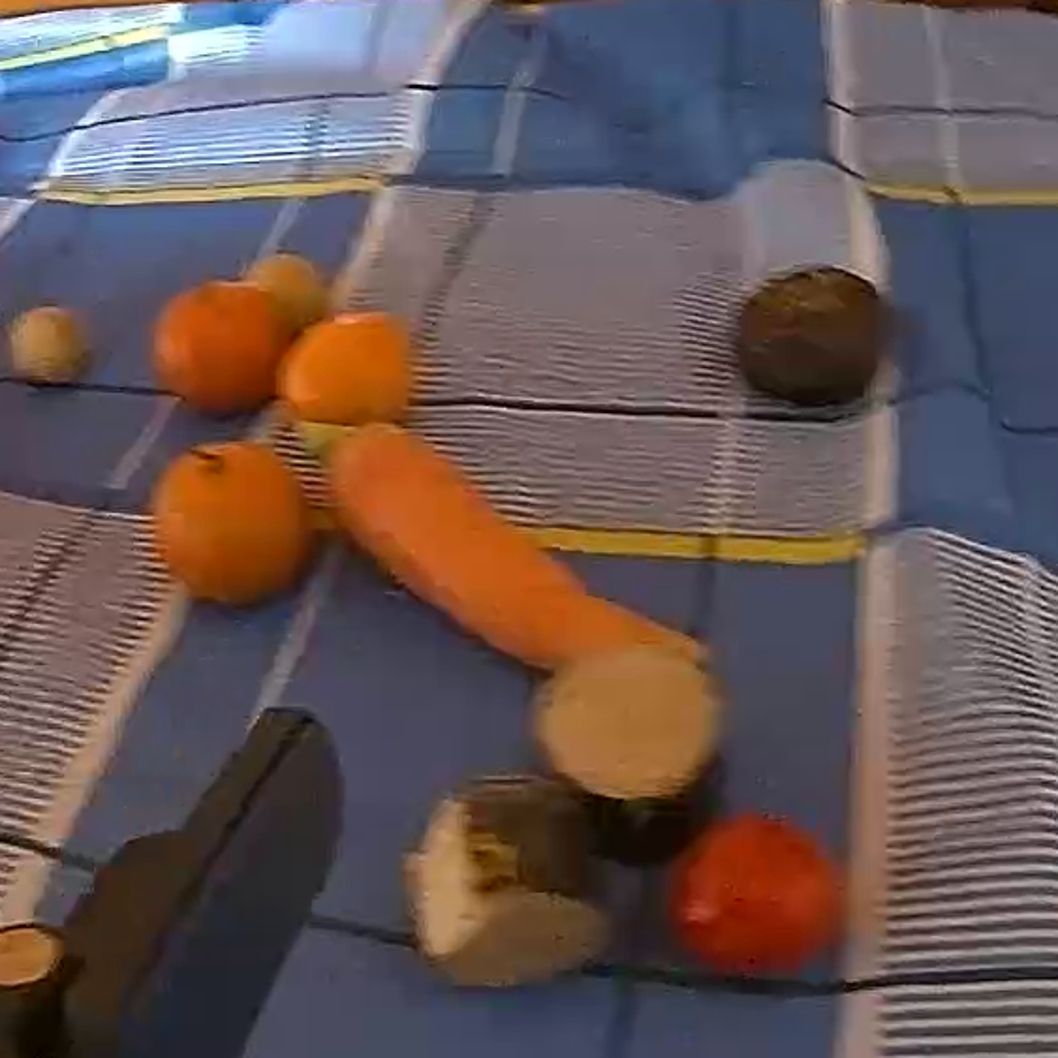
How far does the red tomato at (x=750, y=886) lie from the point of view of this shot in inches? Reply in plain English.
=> I'd estimate 7.2 inches.
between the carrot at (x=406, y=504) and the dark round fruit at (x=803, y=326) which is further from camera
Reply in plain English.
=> The farther one is the dark round fruit.
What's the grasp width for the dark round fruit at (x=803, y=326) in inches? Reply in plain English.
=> Approximately 1.6 inches.
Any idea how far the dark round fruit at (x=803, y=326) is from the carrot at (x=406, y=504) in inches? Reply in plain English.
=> Roughly 4.5 inches.
